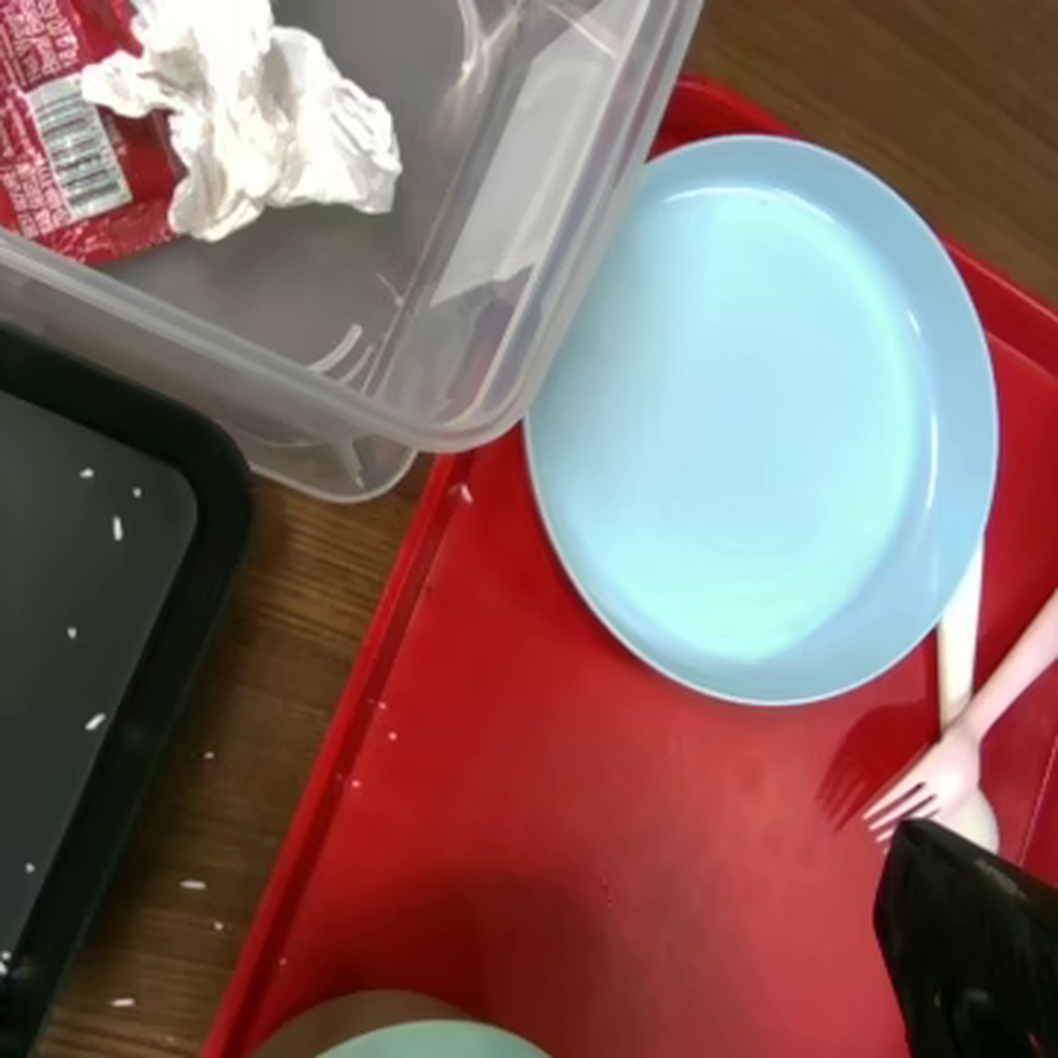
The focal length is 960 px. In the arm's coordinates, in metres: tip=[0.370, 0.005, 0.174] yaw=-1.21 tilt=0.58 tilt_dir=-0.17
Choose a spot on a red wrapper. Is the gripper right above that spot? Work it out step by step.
Red wrapper: at (74, 174)
Where the gripper would land: (215, 672)
Error right in the image ≈ -0.040 m
Error up in the image ≈ 0.129 m
Image right, in the arm's axes = (cos(yaw), sin(yaw)) = (cos(-1.21), sin(-1.21)) = (0.353, -0.936)
Image up, in the arm's axes = (-sin(yaw), cos(yaw)) = (0.936, 0.353)
Move = error right × image right + error up × image up = -0.040 × (0.353, -0.936) + 0.129 × (0.936, 0.353) = (0.107, 0.083) m
Goal = tip + move = (0.370, 0.005) + (0.107, 0.083) = (0.477, 0.088) m
Length of the move = √(0.107² + 0.083²) = 0.135 m
Lined up (within 0.02 m)? 0.135 ≥ 0.02, so no
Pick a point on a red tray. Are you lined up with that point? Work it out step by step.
Red tray: at (583, 856)
Where the gripper would land: (215, 672)
Error right in the image ≈ 0.117 m
Error up in the image ≈ -0.063 m
Image right, in the arm's axes = (cos(yaw), sin(yaw)) = (cos(-1.21), sin(-1.21)) = (0.353, -0.936)
Image up, in the arm's axes = (-sin(yaw), cos(yaw)) = (0.936, 0.353)
Move = error right × image right + error up × image up = 0.117 × (0.353, -0.936) + (-0.063) × (0.936, 0.353) = (-0.018, -0.132) m
Goal = tip + move = (0.370, 0.005) + (-0.018, -0.132) = (0.352, -0.127) m
Length of the move = √((-0.018)² + (-0.132)²) = 0.133 m
Lined up (within 0.02 m)? 0.133 ≥ 0.02, so no
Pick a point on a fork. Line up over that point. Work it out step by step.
Fork: at (930, 792)
Where the gripper would land: (215, 672)
Error right in the image ≈ 0.241 m
Error up in the image ≈ -0.046 m
Image right, in the arm's axes = (cos(yaw), sin(yaw)) = (cos(-1.21), sin(-1.21)) = (0.353, -0.936)
Image up, in the arm's axes = (-sin(yaw), cos(yaw)) = (0.936, 0.353)
Move = error right × image right + error up × image up = 0.241 × (0.353, -0.936) + (-0.046) × (0.936, 0.353) = (0.042, -0.242) m
Goal = tip + move = (0.370, 0.005) + (0.042, -0.242) = (0.412, -0.237) m
Length of the move = √(0.042² + (-0.242)²) = 0.246 m
Lined up before the move (within 0.02 m)? 0.246 ≥ 0.02, so no
